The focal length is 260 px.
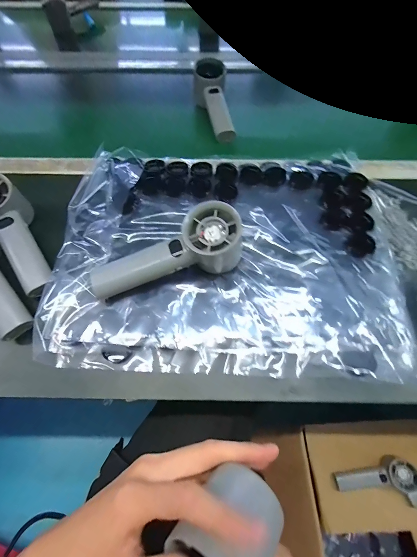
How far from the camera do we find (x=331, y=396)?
258 millimetres

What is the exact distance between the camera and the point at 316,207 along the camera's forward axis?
32.2cm

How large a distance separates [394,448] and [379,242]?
584 mm

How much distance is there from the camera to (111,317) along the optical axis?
273mm

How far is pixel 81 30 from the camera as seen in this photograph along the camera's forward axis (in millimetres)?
710

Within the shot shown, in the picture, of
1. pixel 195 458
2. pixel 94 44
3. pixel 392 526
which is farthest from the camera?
pixel 94 44

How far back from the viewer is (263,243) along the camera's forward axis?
0.291 m

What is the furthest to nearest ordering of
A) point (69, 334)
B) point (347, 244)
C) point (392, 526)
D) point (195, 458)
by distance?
point (392, 526)
point (347, 244)
point (69, 334)
point (195, 458)

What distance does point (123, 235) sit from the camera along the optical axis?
0.308 m

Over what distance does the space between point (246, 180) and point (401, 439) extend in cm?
69.6

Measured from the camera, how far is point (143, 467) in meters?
0.182

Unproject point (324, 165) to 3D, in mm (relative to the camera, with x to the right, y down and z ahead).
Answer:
(162, -157, 361)

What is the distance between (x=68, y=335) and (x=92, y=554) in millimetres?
166

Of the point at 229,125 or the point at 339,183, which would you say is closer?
the point at 339,183

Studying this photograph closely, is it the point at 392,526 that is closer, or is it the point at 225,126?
the point at 225,126

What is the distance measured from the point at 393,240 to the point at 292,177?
15.6 cm

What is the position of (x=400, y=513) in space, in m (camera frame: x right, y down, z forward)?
(0.408, 0.500, 0.550)

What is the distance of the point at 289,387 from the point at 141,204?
27.4 cm

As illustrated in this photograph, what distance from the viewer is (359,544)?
563mm

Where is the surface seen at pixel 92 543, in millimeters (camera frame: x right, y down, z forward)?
(-71, 162, 159)

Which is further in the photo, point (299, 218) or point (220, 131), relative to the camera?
point (220, 131)

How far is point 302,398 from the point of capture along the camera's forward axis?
0.850 feet

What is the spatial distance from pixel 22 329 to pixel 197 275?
196 millimetres
